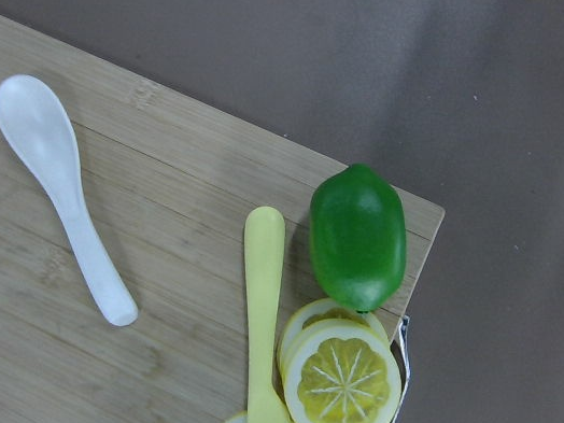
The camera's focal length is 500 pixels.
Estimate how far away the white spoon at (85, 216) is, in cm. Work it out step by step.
Actual span ≈ 14.6 cm
Endpoints: (9, 77), (137, 310)
Apparent span = √((137 - 9)² + (310 - 77)²) = 266 px
Distance = focal length × actual span / apparent span = 500 × 14.6 / 266 = 27.4 cm
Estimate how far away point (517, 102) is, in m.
0.30
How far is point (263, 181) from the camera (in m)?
0.28
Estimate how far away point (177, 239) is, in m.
0.28
